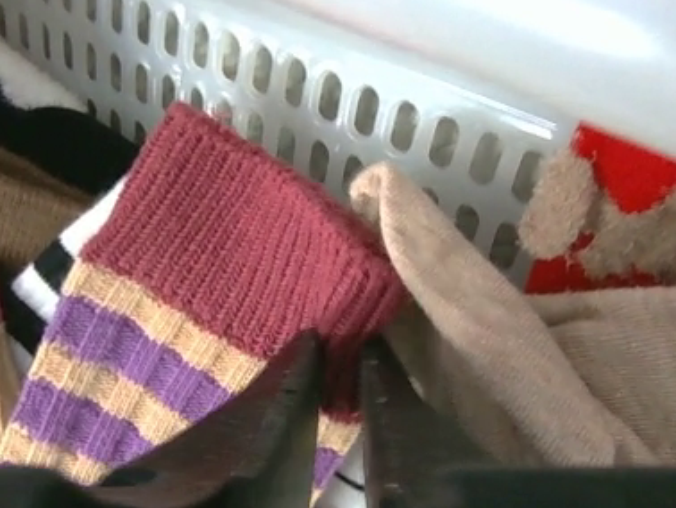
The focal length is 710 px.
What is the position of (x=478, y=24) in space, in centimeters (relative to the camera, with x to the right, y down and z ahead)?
(2.7, -4.3, 13.2)

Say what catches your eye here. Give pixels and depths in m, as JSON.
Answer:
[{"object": "sock", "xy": [226, 242], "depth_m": 0.153}]

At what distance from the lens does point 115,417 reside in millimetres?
167

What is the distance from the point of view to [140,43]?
183mm

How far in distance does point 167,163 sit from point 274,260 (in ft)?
0.10

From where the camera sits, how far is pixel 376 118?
15.3cm

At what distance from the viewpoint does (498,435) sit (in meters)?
0.12

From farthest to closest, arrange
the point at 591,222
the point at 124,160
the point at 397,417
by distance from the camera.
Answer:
the point at 124,160 > the point at 591,222 > the point at 397,417

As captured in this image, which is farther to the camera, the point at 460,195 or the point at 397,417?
the point at 460,195

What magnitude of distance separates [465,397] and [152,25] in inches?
4.77

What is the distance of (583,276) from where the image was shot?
124 mm

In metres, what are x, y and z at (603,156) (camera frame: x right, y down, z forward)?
(0.045, -0.016, 0.117)

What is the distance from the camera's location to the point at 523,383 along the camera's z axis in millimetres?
114

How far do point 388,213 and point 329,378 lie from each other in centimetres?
3.9

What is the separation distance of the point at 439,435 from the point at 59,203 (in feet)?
0.38

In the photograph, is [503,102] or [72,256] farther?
[72,256]

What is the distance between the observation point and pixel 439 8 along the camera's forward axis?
0.14 metres

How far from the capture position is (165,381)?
161 mm
